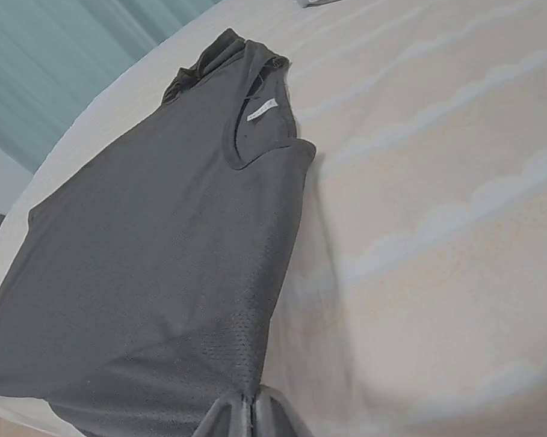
Depth to point (501, 253), please. Tell me briefly.
Roughly 4.6 inches from the viewpoint.

Measure the straight-line distance from point (110, 11) to point (312, 160). Tell me briefly.
Roughly 72.2 inches.

Between point (312, 160) and point (11, 186), which is nearer the lens? Answer in a sentence.
Point (312, 160) is in front.

Point (2, 186) to point (11, 186), how far? Tell me briefly.
Roughly 3.2 inches in a straight line.

Depth to point (2, 186), please. Tell me briefly.
Depth: 75.8 inches.

How far does the camera sit from point (110, 11)? Answer in a sentence.
It's roughly 54.1 inches from the lens.

